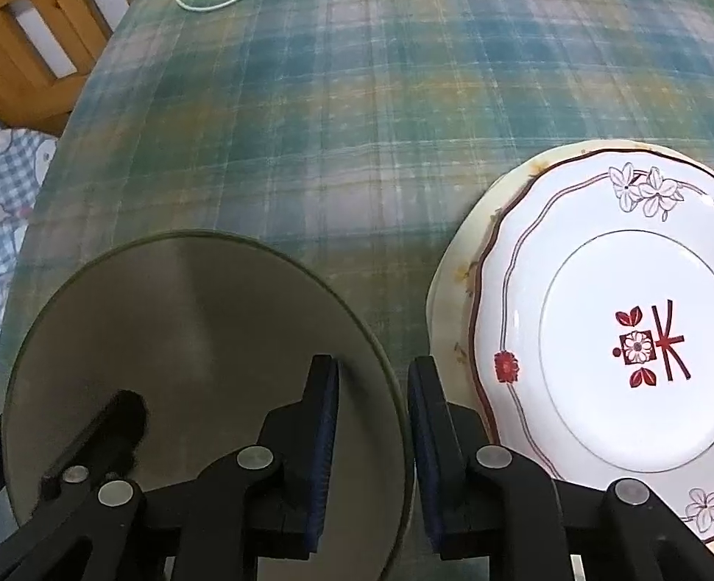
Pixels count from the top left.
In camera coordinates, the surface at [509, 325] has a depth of 0.163 m.
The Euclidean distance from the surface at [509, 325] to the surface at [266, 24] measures 0.309 m.
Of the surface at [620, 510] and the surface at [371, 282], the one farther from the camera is the surface at [371, 282].
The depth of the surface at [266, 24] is 0.321 m.
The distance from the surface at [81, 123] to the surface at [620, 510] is 0.404 m.
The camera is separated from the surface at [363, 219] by 0.241 m.
